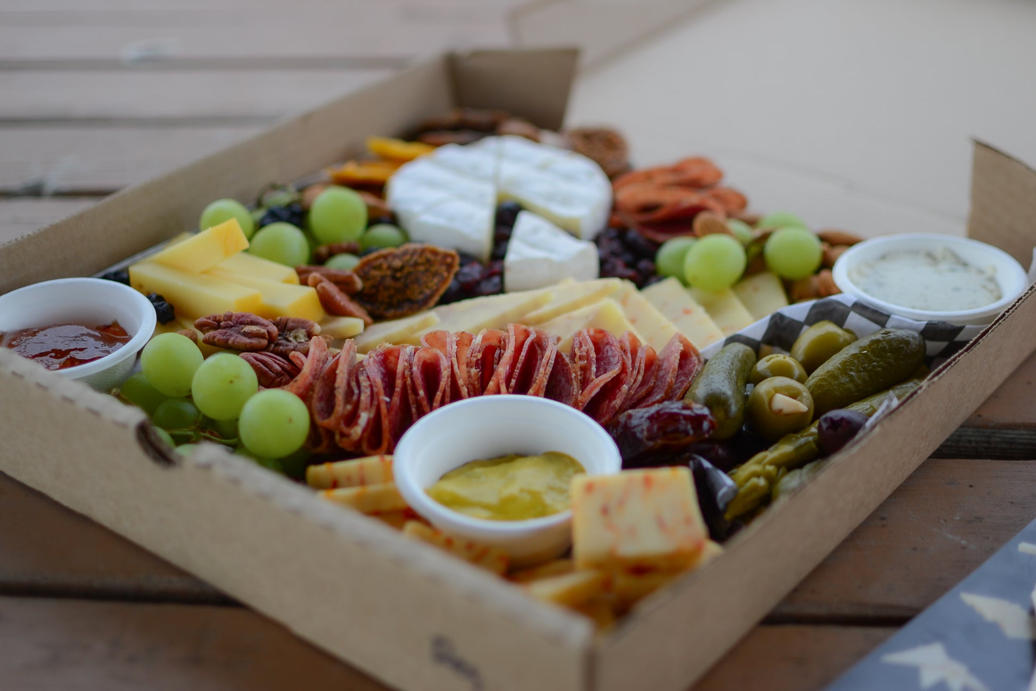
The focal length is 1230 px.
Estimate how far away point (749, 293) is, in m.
0.457
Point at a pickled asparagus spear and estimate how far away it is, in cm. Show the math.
Position in the image: (791, 455)
Edges: (725, 513), (920, 379)
Size in pixels = √((920 − 725)² + (513 − 379)²) = 237 px
Physical size ≈ 6.7 cm
Distance = focal length × physical size / size in pixels = 1230 × 6.7 / 237 = 34.8 cm
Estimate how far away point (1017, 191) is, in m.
0.432
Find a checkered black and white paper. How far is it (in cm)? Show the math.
Position in the image: (848, 319)
Edges: (701, 351), (983, 328)
Size in pixels = √((983 − 701)² + (351 − 328)²) = 283 px
Physical size ≈ 9.3 cm
Distance = focal length × physical size / size in pixels = 1230 × 9.3 / 283 = 40.4 cm
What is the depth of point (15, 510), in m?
0.349
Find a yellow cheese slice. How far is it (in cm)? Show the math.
Position in the image: (487, 313)
Edges: (406, 340), (553, 295)
Size in pixels = √((553 − 406)² + (340 − 295)²) = 154 px
Physical size ≈ 5.3 cm
Distance = focal length × physical size / size in pixels = 1230 × 5.3 / 154 = 42.3 cm
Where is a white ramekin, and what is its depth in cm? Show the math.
Position in the image: (494, 441)
Edges: (393, 466), (621, 462)
Size in pixels = √((621 − 393)² + (466 − 462)²) = 228 px
Physical size ≈ 6.1 cm
Distance = focal length × physical size / size in pixels = 1230 × 6.1 / 228 = 32.9 cm
